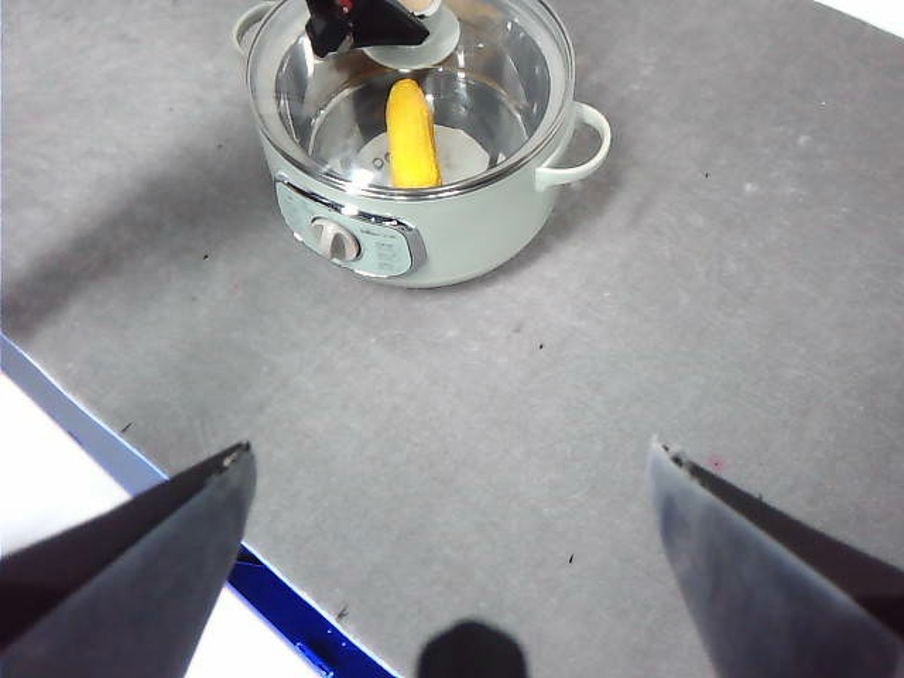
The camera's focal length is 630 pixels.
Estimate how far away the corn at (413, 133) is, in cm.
52.0
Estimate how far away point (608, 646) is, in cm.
42.7
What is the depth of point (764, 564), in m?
0.095
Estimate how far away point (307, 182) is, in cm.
43.8
